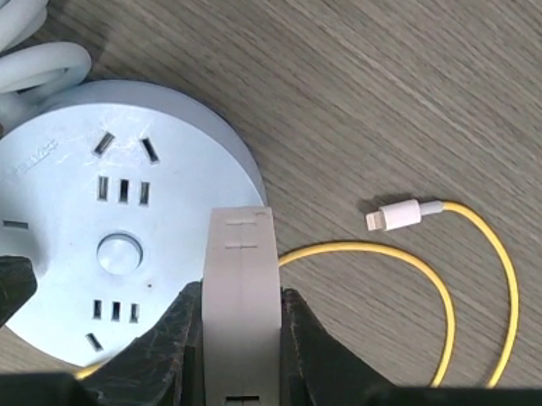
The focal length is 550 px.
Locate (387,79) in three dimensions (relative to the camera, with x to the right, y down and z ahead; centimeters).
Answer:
(4.0, -4.2, 19.2)

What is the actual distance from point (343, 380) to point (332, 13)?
0.135m

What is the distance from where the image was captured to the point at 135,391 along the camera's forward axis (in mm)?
75

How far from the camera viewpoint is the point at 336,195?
8.12 inches

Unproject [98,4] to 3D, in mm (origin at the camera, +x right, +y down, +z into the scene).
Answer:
(-55, -64, 178)

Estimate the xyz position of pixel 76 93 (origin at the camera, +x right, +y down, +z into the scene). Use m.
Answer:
(-0.059, -0.033, 0.166)

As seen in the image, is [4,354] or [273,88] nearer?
[273,88]

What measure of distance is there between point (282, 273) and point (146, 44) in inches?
3.88

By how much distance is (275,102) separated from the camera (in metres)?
0.192

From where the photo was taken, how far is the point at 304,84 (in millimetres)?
191

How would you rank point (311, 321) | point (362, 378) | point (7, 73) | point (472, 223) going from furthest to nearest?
point (472, 223), point (7, 73), point (311, 321), point (362, 378)

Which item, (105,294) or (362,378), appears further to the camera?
(105,294)

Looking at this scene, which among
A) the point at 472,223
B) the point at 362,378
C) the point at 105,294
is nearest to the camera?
the point at 362,378

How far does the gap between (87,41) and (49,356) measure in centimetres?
13.0

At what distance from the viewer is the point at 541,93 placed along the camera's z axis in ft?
0.647

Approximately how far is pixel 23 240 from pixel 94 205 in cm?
2.7

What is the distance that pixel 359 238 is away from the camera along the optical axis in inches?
8.41

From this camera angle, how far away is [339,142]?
0.199m

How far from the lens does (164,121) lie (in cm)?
16.1

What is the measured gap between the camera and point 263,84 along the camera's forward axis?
19.0 centimetres

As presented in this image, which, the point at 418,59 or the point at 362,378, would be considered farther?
the point at 418,59

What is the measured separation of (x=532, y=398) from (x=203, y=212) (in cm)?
14.4

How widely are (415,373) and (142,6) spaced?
18.4 cm
